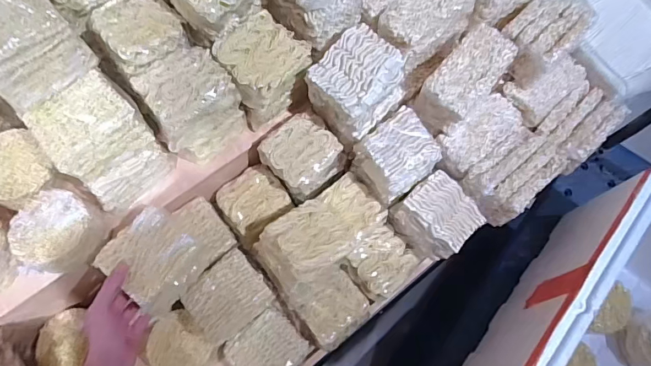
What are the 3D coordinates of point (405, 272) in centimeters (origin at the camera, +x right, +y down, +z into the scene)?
(15.2, 17.0, 81.4)

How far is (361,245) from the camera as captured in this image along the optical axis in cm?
82.5

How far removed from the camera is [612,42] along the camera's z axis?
86.3cm

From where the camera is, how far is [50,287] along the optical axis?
2.246 ft

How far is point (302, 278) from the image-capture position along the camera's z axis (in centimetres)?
66.7

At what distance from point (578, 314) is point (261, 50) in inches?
23.54

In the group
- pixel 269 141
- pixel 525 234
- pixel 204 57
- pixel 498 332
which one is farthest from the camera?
pixel 525 234

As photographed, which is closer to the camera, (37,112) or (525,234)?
(37,112)

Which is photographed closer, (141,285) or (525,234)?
(141,285)

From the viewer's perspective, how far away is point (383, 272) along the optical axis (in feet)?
2.670

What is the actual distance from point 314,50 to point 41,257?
1.678ft

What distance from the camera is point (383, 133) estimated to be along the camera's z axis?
0.711 metres

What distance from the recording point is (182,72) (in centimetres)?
62.6

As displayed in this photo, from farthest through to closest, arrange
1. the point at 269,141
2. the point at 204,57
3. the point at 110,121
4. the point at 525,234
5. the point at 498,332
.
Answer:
the point at 525,234 > the point at 498,332 > the point at 269,141 > the point at 204,57 > the point at 110,121

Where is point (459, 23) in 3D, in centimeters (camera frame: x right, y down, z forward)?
(24.1, -28.7, 77.2)

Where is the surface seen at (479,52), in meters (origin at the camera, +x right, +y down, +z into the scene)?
(0.260, -0.220, 0.722)

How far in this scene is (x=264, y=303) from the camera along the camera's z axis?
2.327 ft

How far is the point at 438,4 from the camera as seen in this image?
2.388 ft

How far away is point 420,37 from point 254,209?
40.8 cm

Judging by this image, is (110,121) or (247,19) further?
(247,19)

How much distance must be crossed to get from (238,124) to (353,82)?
0.736ft

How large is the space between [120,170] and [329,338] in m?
0.447

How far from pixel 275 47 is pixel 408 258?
0.462m
